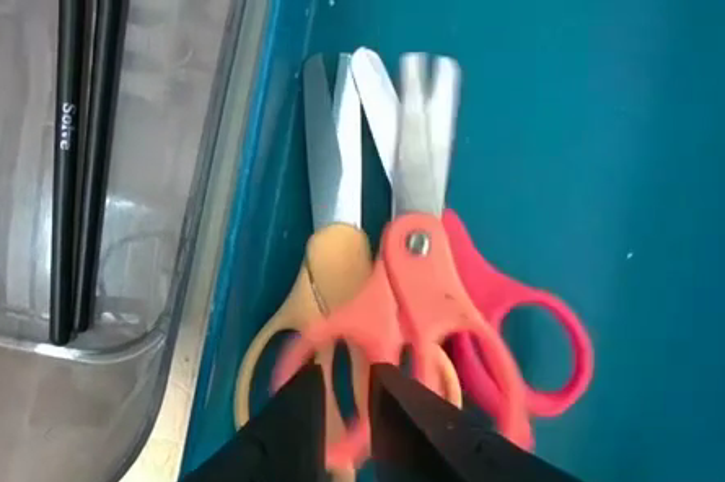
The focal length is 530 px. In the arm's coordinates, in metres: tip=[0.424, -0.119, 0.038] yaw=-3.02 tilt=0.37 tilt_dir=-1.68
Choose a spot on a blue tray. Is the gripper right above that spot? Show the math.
Blue tray: at (628, 163)
Spot straight below the gripper: (333, 372)
Offset right in the image ≈ 0.094 m
Offset up in the image ≈ 0.061 m
Image right, in the arm's axes = (cos(yaw), sin(yaw)) = (cos(-3.02), sin(-3.02)) = (-0.993, -0.121)
Image up, in the arm's axes = (-sin(yaw), cos(yaw)) = (0.121, -0.993)
Move = offset right · image right + offset up · image up = 0.094 · (-0.993, -0.121) + 0.061 · (0.121, -0.993) = (-0.086, -0.072) m
New position = tip + move = (0.424, -0.119) + (-0.086, -0.072) = (0.338, -0.191) m
Distance to move = √((-0.086)² + (-0.072)²) = 0.112 m
Lined up (within 0.02 m)? 0.112 ≥ 0.02, so no
